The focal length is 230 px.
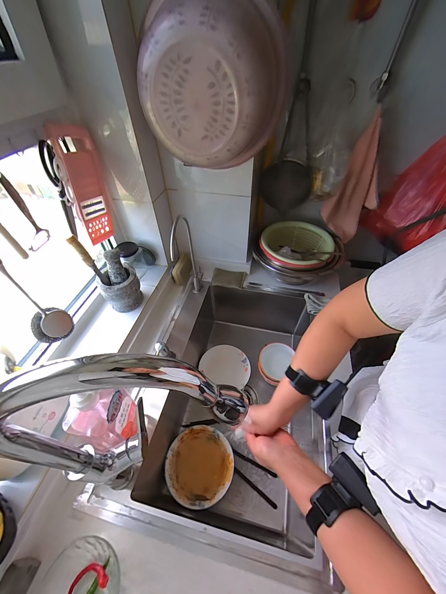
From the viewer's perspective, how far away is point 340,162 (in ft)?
2.295

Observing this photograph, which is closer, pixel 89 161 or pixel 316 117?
pixel 89 161

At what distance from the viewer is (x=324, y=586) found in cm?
37.4

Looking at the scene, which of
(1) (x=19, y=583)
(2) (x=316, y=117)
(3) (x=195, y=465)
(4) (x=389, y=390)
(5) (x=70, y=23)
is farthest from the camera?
(2) (x=316, y=117)

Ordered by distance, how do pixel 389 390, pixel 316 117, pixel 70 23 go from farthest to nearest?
1. pixel 316 117
2. pixel 70 23
3. pixel 389 390

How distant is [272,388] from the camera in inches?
32.17

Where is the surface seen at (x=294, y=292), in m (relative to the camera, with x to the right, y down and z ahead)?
(0.250, -0.015, 0.811)

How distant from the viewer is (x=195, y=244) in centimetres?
83.6

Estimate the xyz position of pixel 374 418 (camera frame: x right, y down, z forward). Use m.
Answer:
(0.218, 0.174, 0.334)

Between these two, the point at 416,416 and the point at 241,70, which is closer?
the point at 416,416

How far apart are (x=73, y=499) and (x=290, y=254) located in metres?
0.816

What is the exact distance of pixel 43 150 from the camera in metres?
0.464

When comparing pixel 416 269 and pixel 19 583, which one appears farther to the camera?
pixel 19 583

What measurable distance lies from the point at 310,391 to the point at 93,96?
0.829 m

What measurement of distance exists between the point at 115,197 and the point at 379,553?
34.18 inches

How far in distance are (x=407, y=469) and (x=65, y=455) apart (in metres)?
0.400

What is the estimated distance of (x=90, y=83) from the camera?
0.546m

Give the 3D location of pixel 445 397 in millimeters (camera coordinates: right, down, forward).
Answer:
(198, 89, 206)

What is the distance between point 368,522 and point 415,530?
130 millimetres

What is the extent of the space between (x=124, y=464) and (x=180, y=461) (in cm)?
30.3

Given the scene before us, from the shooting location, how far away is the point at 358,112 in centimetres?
72.1

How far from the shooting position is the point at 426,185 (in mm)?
685

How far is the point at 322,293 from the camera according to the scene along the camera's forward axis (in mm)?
807
